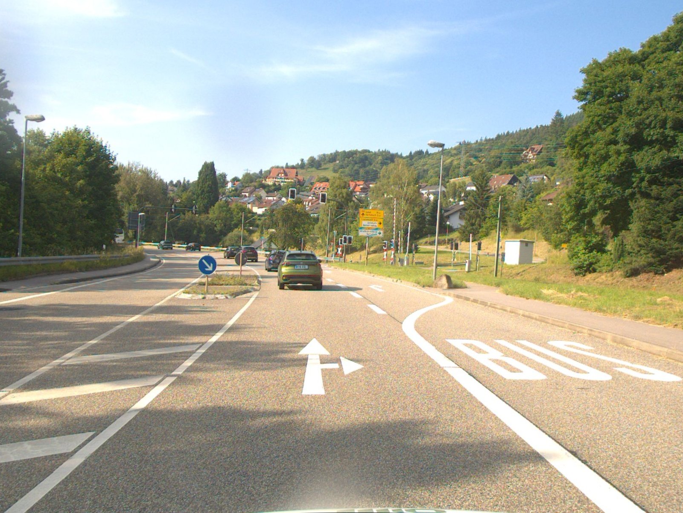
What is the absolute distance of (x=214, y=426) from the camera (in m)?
6.18

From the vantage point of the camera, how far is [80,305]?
19205 mm

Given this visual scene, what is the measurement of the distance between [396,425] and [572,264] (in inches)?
2170

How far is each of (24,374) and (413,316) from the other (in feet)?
34.2

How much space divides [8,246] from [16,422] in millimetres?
30480

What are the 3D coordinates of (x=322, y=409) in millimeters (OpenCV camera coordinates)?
(-197, 1469, 6967)

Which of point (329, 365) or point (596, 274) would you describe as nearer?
point (329, 365)

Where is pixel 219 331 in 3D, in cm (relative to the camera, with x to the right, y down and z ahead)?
(-238, 140, 1354)

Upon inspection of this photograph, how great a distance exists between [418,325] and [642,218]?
41469 mm

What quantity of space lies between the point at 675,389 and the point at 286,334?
712cm

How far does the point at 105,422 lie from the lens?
20.8 ft

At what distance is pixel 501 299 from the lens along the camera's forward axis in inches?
917

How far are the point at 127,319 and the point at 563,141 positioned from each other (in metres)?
52.4

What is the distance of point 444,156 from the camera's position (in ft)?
109

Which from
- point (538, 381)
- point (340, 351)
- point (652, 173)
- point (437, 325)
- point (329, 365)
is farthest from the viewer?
point (652, 173)

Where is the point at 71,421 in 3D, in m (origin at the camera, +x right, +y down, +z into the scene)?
(-2.48, 1.45, 6.41)

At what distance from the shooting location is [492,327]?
49.9 ft

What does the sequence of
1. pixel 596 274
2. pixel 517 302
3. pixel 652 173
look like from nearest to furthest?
1. pixel 517 302
2. pixel 652 173
3. pixel 596 274

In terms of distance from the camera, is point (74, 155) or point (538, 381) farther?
point (74, 155)

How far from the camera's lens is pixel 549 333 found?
14.1 meters

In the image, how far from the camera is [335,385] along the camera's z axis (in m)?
8.30

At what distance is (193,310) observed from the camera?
18.0 meters

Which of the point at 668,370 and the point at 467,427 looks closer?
the point at 467,427
